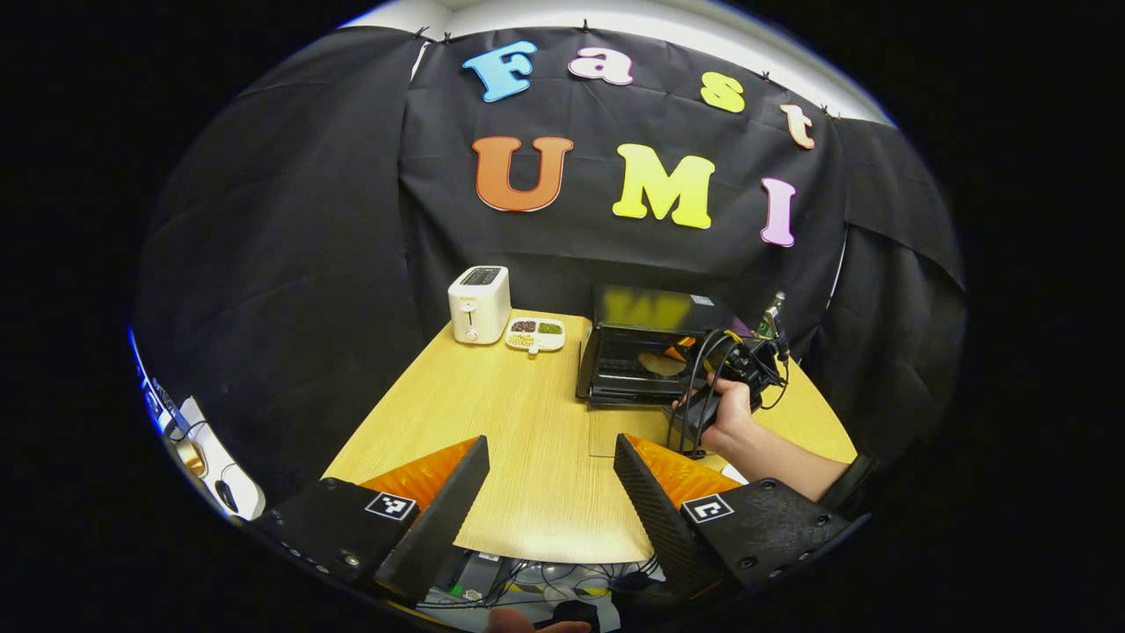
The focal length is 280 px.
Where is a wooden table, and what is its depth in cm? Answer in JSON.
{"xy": [492, 422], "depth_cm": 43.2}
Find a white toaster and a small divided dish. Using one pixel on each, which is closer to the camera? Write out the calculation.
White toaster: pixel (479, 303), depth ≈ 57.0 cm
Small divided dish: pixel (534, 333), depth ≈ 66.9 cm
Depths: 57.0 < 66.9
Closer to the camera: white toaster
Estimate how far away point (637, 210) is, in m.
0.746
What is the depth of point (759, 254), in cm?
76.4
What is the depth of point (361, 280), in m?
0.607
